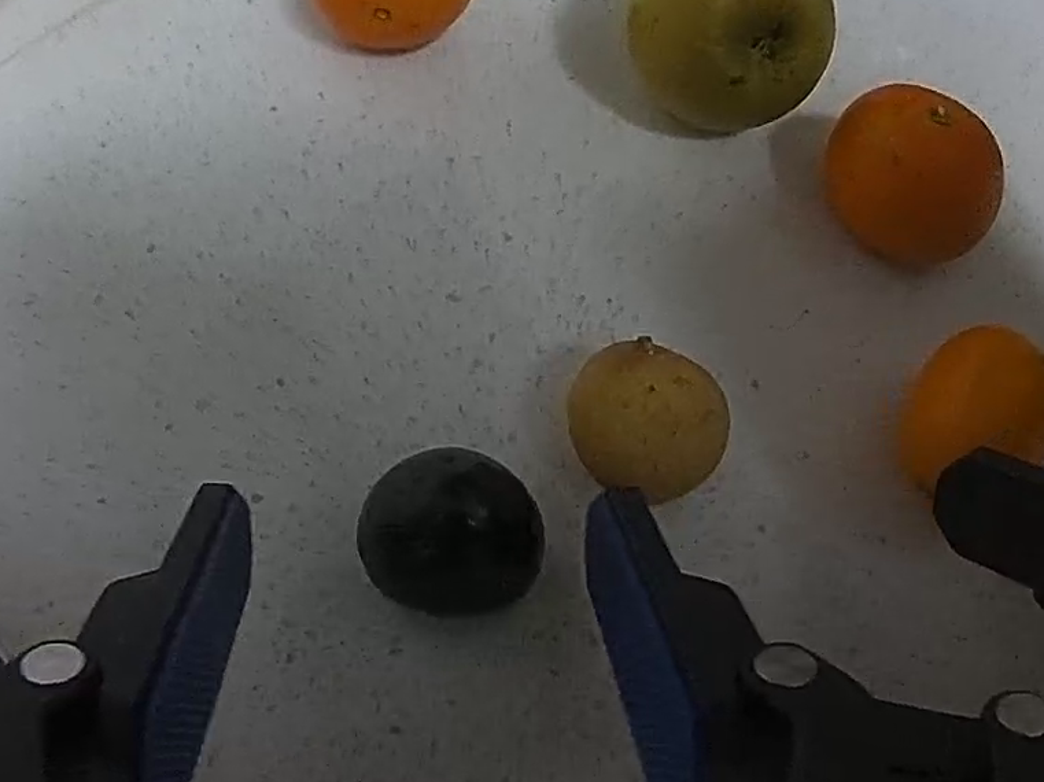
Regardless of apparent size in the photo, which is smaller, the dark green fruit at pixel (452, 531) or the green apple at pixel (727, 22)?
[a] the dark green fruit
[b] the green apple
Answer:
[a]
From the viewpoint of the camera, is the yellowish fruit at pixel (649, 420) to the right or left of the dark green fruit at pixel (452, 531)?
[a] right
[b] left
Answer:
[a]
Imagine someone sliding the dark green fruit at pixel (452, 531) over to the green apple at pixel (727, 22). Right or left, in the image?
[a] left
[b] right
Answer:
[b]
I need the image direction: is the dark green fruit at pixel (452, 531) up or down from the green apple at pixel (727, 22) in this shot?
[a] down
[b] up
Answer:
[a]
Does the yellowish fruit at pixel (649, 420) need to move down or up in the image so that it reaches the green apple at pixel (727, 22)?
[a] down
[b] up
Answer:
[b]
